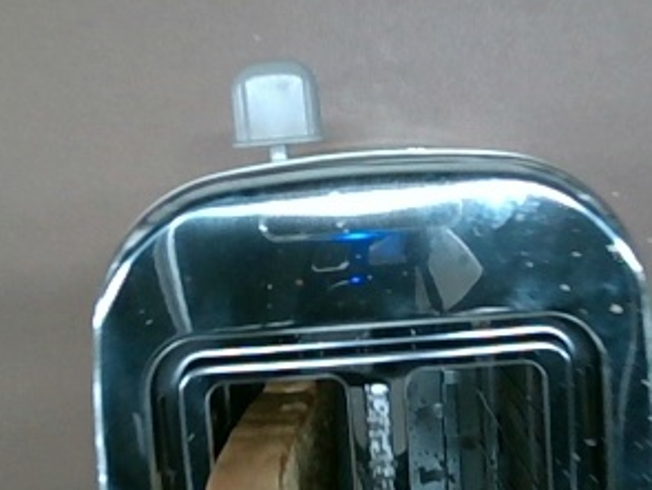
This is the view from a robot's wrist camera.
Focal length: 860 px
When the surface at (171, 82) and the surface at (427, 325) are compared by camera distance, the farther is the surface at (171, 82).
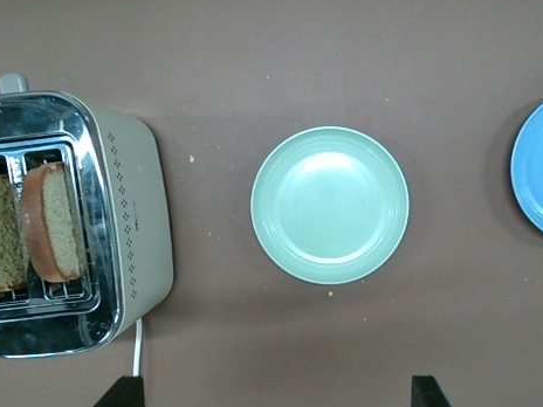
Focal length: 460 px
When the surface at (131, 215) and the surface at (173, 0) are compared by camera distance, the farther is the surface at (173, 0).
